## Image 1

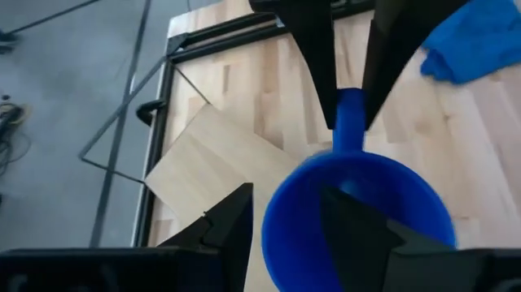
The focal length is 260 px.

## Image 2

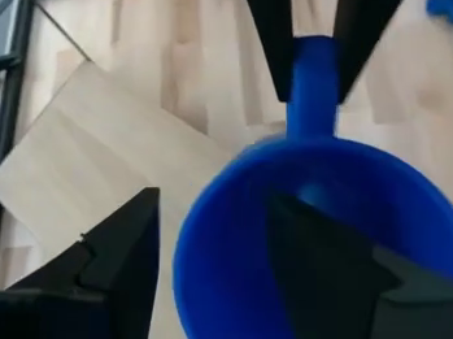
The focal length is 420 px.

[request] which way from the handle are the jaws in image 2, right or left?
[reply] left
